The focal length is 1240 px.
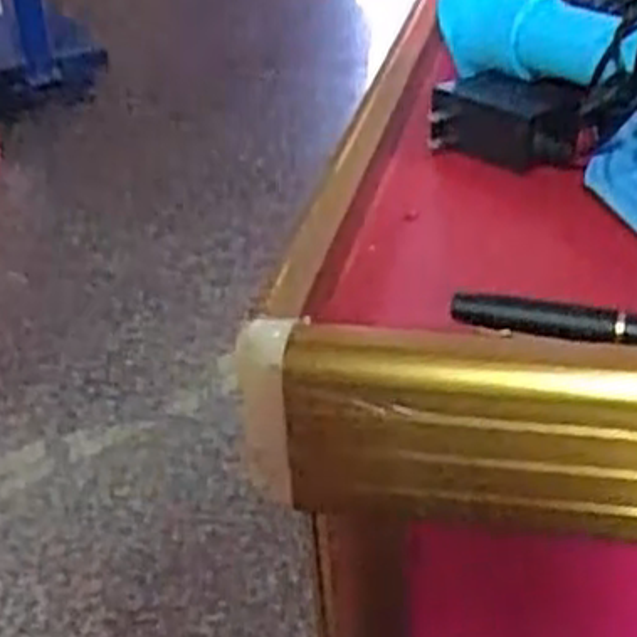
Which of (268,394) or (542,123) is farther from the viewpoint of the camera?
(542,123)

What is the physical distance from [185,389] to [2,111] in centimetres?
98.6

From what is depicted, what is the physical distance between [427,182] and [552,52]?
0.277 feet

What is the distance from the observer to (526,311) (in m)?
0.425

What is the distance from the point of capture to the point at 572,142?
0.534m

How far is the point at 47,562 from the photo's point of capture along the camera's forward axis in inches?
51.48

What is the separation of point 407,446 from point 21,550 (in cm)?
101.7

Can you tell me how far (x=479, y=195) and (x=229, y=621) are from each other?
0.796 metres

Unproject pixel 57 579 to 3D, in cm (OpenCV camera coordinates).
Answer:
(-26.9, 27.0, 128.0)

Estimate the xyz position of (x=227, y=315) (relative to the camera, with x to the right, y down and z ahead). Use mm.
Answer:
(-119, -3, 1646)

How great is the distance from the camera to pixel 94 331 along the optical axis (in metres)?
1.690

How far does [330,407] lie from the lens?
1.312 ft

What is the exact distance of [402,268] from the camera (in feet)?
1.657

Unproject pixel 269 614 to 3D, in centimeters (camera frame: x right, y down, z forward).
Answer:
(-4.9, 29.8, 123.4)

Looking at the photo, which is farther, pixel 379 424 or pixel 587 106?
pixel 587 106

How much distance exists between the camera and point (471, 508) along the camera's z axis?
419 millimetres

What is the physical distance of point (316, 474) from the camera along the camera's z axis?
0.416m

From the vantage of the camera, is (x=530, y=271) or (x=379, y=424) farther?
(x=530, y=271)

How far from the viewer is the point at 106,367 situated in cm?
155.1

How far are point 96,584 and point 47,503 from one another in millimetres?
153

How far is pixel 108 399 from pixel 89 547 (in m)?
0.272
